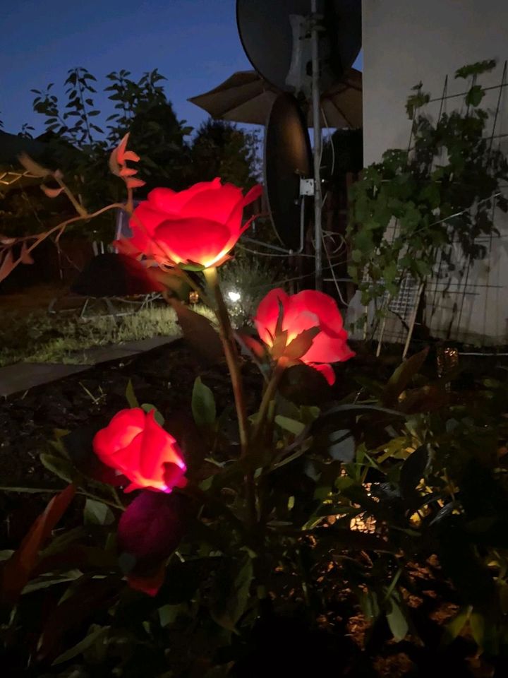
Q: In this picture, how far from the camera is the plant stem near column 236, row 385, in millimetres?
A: The plant stem near column 236, row 385 sits about 673 mm away.
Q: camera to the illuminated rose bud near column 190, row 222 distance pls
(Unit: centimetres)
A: It's 58.5 cm away.
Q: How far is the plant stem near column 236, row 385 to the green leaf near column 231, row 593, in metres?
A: I get 0.167 m.
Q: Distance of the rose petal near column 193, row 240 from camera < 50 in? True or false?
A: True
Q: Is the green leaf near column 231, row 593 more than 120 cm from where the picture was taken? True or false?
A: False
